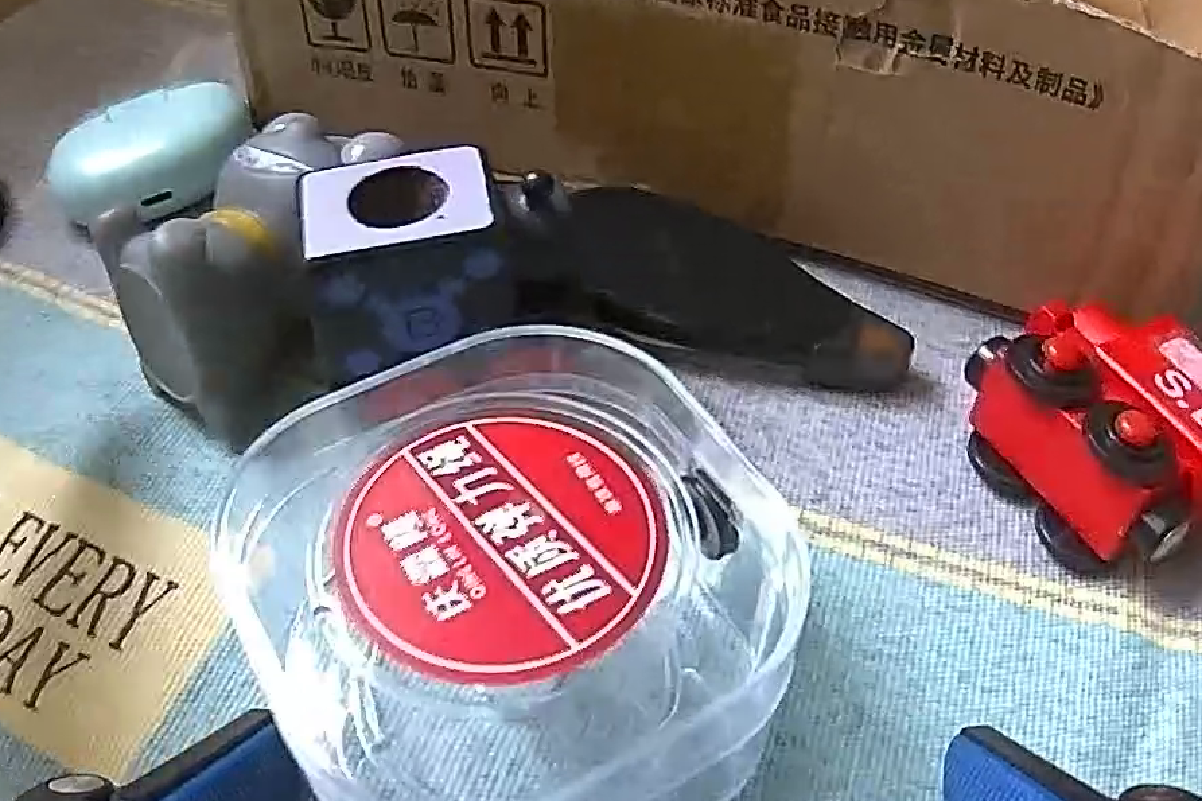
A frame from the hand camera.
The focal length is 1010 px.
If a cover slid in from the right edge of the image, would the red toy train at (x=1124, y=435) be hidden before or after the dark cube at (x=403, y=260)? before
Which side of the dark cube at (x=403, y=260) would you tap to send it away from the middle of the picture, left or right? right
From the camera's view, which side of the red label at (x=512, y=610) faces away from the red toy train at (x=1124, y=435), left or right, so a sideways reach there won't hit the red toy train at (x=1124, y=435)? left
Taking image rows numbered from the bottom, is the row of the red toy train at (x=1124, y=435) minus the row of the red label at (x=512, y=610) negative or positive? positive
